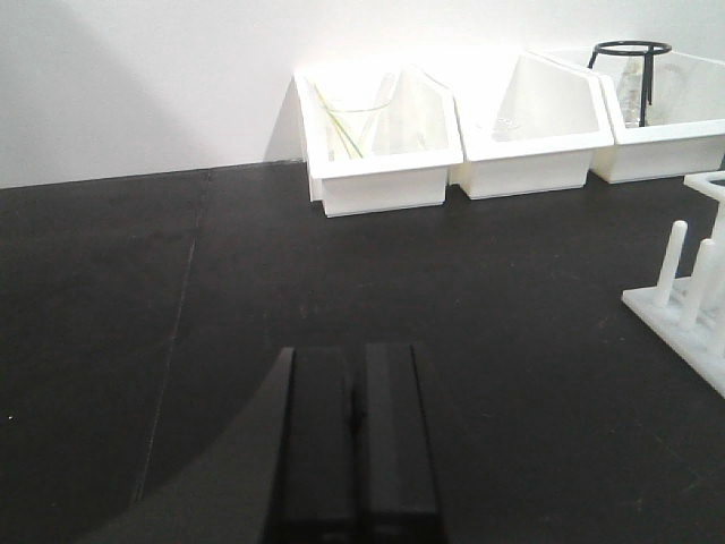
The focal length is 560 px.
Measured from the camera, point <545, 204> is 0.60 meters away.
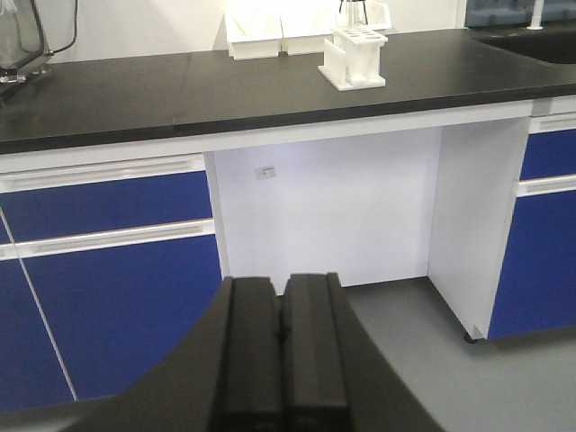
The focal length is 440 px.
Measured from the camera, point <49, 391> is 1.05 meters away.
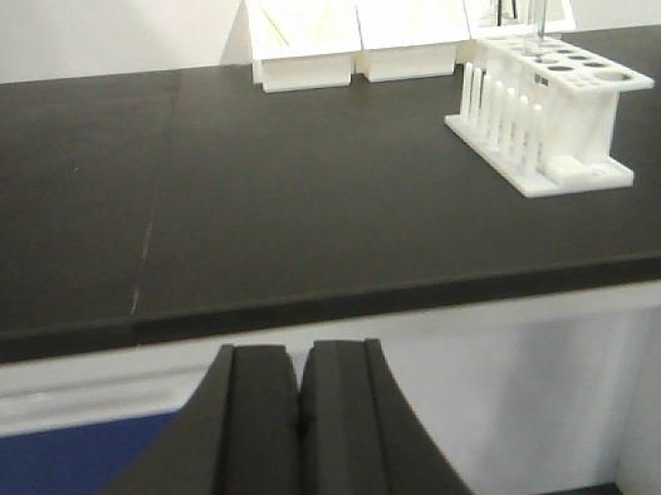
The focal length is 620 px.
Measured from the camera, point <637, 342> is 1.06 meters away.
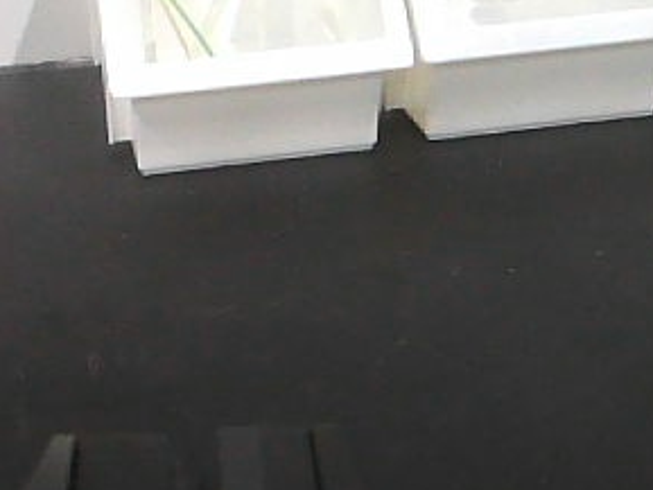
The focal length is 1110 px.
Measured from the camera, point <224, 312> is 0.48 meters away.
